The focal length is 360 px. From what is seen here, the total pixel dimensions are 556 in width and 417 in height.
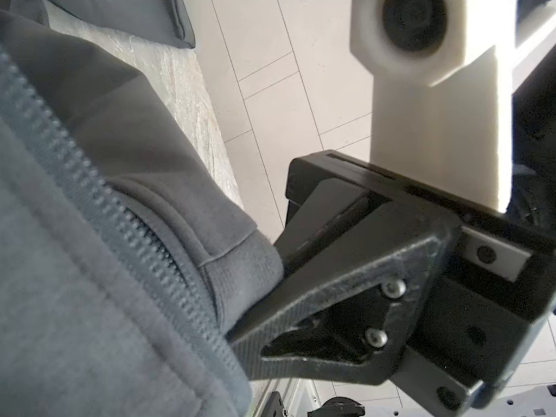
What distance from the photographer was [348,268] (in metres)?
0.127

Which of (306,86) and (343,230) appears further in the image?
(306,86)

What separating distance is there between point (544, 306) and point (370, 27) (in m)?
0.103

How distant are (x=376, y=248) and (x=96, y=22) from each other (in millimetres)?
439

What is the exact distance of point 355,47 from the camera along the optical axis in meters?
0.130

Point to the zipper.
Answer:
(48,150)

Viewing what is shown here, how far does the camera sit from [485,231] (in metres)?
0.148

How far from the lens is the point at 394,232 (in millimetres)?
137

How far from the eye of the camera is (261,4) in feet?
2.539

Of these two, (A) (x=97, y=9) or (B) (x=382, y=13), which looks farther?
(A) (x=97, y=9)

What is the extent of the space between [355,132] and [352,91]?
0.073 meters

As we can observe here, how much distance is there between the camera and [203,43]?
0.805m

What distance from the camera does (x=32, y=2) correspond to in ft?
0.997

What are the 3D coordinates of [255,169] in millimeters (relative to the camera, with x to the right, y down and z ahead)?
(-58, -77, 812)

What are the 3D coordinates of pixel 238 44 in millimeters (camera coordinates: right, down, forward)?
(-91, -323, 791)

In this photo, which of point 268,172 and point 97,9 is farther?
point 268,172

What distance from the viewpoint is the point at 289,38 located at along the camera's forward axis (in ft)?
2.523

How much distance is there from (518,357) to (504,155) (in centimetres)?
6.7
